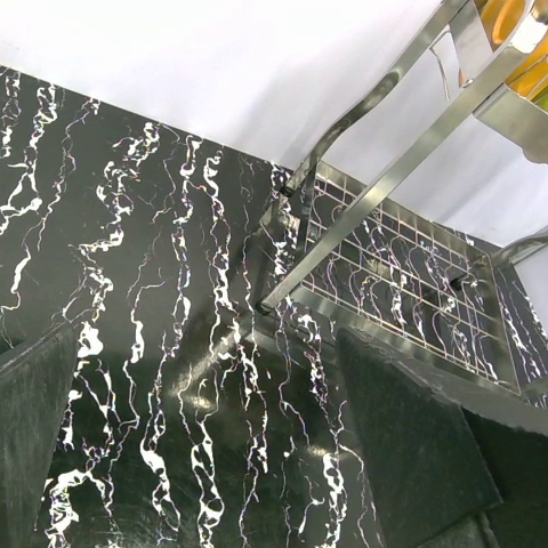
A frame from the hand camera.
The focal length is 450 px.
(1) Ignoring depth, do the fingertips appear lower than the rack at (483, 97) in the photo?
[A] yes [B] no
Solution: [A] yes
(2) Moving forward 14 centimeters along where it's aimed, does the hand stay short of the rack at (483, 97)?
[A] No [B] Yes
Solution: [B] Yes
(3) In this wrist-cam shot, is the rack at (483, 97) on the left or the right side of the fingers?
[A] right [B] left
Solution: [A] right
